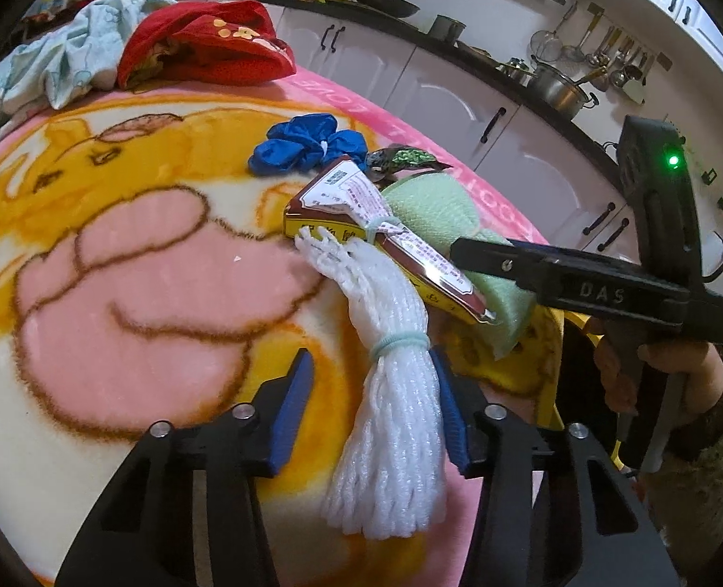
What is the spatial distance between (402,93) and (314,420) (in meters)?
0.997

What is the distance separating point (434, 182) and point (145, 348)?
19.3cm

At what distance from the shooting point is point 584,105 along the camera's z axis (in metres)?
0.703

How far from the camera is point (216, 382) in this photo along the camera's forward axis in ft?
0.332

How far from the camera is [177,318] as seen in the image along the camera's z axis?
108 millimetres

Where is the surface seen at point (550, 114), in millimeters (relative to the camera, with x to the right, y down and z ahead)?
(488, -461, 526)

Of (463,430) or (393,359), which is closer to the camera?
(463,430)

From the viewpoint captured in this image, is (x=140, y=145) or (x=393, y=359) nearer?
(x=393, y=359)

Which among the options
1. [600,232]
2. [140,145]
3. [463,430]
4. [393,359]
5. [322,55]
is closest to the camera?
[463,430]

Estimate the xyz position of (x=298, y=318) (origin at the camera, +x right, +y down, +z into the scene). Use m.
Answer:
(-0.029, 0.011, 0.133)

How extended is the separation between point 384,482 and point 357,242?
101 mm

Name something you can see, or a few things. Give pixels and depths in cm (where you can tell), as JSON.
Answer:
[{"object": "white foam net", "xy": [395, 413]}, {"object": "printed wrapper", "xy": [381, 238], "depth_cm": 13.9}, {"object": "blue bag knot", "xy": [310, 146], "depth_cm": 18.8}, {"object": "dark green wrapper", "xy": [404, 158], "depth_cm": 19.2}, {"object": "red cloth", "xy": [201, 40]}, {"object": "pink blanket", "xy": [130, 295], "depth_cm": 10.2}]

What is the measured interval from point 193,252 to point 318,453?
0.364 feet

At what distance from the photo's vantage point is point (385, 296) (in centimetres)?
10.9

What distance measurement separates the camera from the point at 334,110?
309 mm

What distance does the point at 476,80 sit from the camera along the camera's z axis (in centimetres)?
61.8

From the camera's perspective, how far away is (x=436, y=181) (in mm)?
186

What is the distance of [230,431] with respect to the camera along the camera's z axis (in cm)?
6.9
